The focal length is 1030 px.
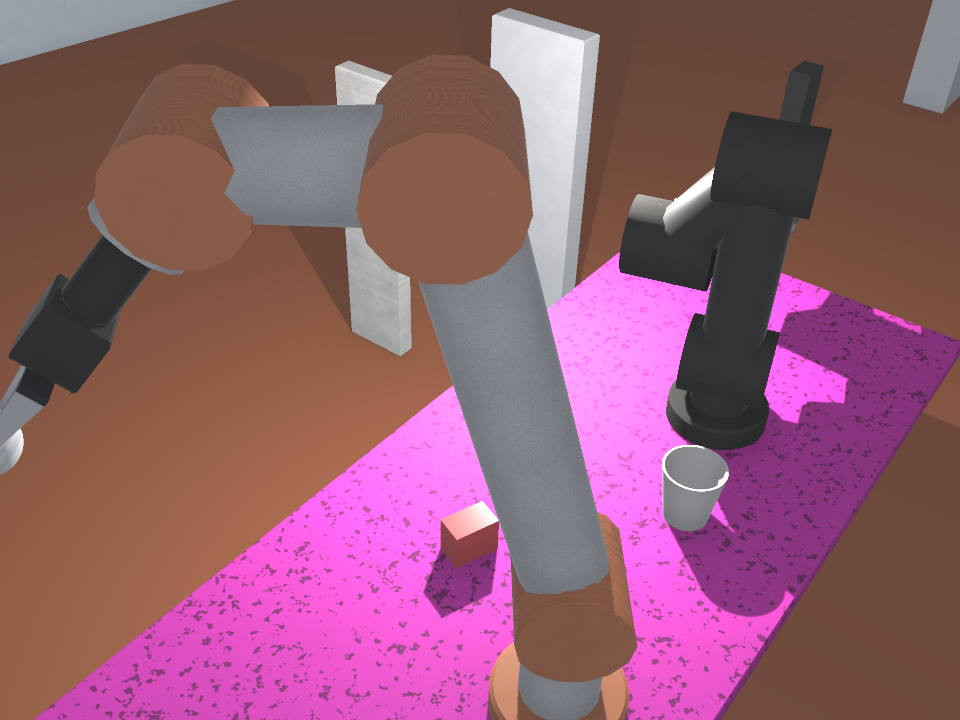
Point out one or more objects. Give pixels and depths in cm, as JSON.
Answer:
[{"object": "cup", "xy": [693, 474], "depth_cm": 127.3}]

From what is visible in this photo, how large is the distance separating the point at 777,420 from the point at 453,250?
2.923 feet

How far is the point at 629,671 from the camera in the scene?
3.595ft

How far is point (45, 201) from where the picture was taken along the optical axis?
3072 mm

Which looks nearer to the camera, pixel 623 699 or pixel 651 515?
pixel 623 699

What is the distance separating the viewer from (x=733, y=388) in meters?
1.314

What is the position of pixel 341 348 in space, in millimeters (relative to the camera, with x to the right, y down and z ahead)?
(-342, -28, 2553)

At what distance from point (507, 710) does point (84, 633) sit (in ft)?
3.767

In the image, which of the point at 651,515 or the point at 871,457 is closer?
the point at 651,515

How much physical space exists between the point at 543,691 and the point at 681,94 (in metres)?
3.156

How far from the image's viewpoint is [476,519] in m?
1.194

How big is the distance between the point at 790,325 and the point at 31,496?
154.5 cm

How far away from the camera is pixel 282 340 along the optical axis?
2.572 m

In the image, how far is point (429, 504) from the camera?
1278 millimetres

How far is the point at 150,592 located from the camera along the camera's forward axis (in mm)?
1953

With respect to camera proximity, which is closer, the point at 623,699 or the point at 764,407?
the point at 623,699

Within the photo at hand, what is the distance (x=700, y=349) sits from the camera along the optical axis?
131.6 centimetres

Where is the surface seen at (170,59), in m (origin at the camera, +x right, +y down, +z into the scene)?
(-1.173, -1.139, 3.919)
